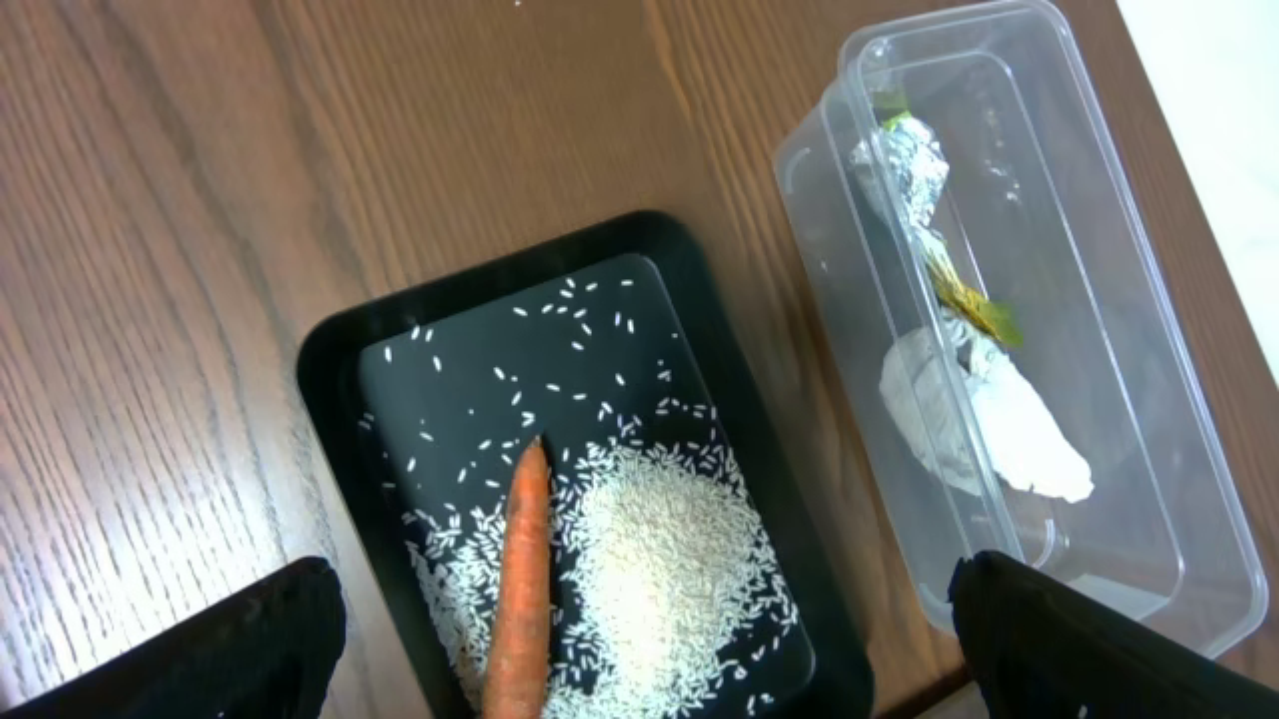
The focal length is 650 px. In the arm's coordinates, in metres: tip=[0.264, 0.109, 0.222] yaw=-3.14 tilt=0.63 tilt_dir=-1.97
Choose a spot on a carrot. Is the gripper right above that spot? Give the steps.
Carrot: at (522, 630)
Spot straight below the gripper: (511, 485)
Offset right in the image: about 0.006 m
Offset up in the image: about -0.062 m
Image right, in the arm's axes = (cos(yaw), sin(yaw)) = (cos(-3.14), sin(-3.14)) = (-1.000, -0.002)
Image up, in the arm's axes = (-sin(yaw), cos(yaw)) = (0.002, -1.000)
Move = offset right * image right + offset up * image up = 0.006 * (-1.000, -0.002) + (-0.062) * (0.002, -1.000) = (-0.006, 0.062) m
Goal = tip + move = (0.264, 0.109) + (-0.006, 0.062) = (0.258, 0.171) m
Distance to move = sqrt((-0.006)^2 + 0.062^2) = 0.062 m
Lined up (within 0.02 m)? 0.062 >= 0.02, so no
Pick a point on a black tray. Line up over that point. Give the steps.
Black tray: at (450, 402)
Spot straight below the gripper: (511, 485)
Offset right in the image: about -0.028 m
Offset up in the image: about 0.039 m
Image right, in the arm's axes = (cos(yaw), sin(yaw)) = (cos(-3.14), sin(-3.14)) = (-1.000, -0.002)
Image up, in the arm's axes = (-sin(yaw), cos(yaw)) = (0.002, -1.000)
Move = offset right * image right + offset up * image up = -0.028 * (-1.000, -0.002) + 0.039 * (0.002, -1.000) = (0.028, -0.039) m
Goal = tip + move = (0.264, 0.109) + (0.028, -0.039) = (0.292, 0.070) m
Distance to move = sqrt(0.028^2 + (-0.039)^2) = 0.048 m
Lined up before moving (within 0.02 m)? 0.048 >= 0.02, so no
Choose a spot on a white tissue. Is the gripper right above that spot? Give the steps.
White tissue: at (1036, 460)
Spot straight below the gripper: (511, 485)
Offset right in the image: about 0.272 m
Offset up in the image: about 0.013 m
Image right, in the arm's axes = (cos(yaw), sin(yaw)) = (cos(-3.14), sin(-3.14)) = (-1.000, -0.002)
Image up, in the arm's axes = (-sin(yaw), cos(yaw)) = (0.002, -1.000)
Move = offset right * image right + offset up * image up = 0.272 * (-1.000, -0.002) + 0.013 * (0.002, -1.000) = (-0.272, -0.014) m
Goal = tip + move = (0.264, 0.109) + (-0.272, -0.014) = (-0.008, 0.095) m
Distance to move = sqrt((-0.272)^2 + (-0.014)^2) = 0.272 m
Lined up (within 0.02 m)? 0.272 >= 0.02, so no
